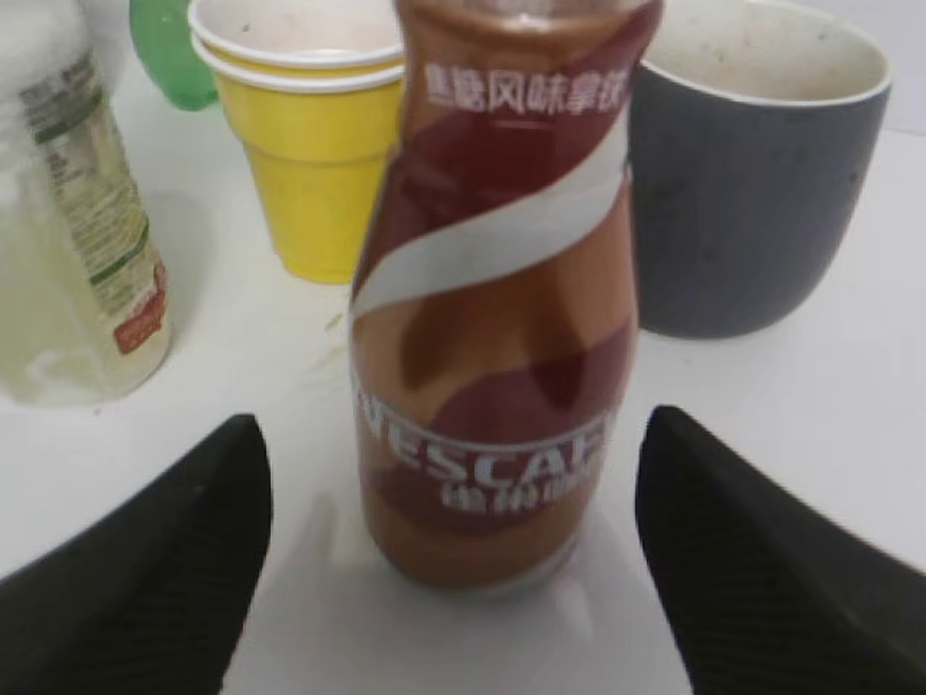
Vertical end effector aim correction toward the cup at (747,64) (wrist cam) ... Up.
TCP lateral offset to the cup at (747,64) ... Right: 0.10 meters.
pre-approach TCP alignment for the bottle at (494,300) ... Right: 0.01 meters / up: 0.03 meters.
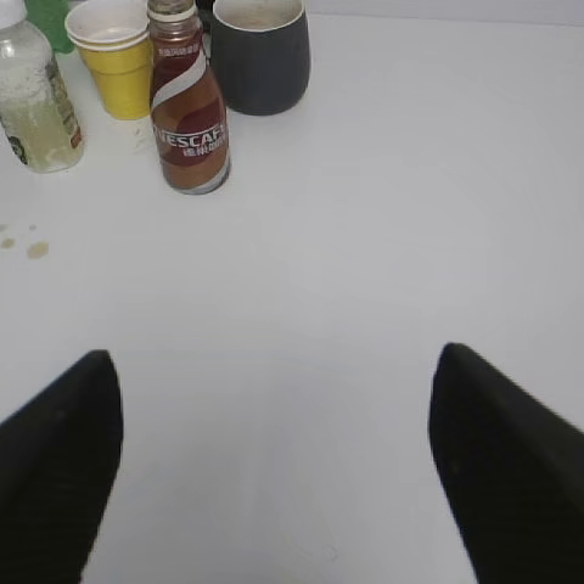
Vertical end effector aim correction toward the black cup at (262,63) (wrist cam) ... Up.
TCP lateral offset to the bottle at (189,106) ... Left: 0.06 meters.
